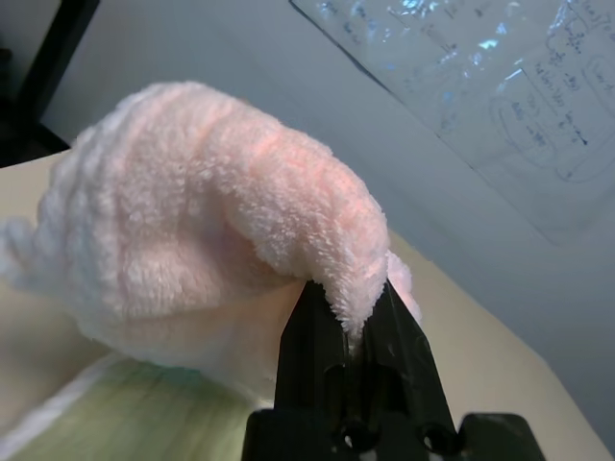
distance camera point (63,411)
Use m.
The depth is 0.183 meters.
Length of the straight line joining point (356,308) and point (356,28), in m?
Around 0.905 meters.
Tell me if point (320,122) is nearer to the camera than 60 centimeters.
No
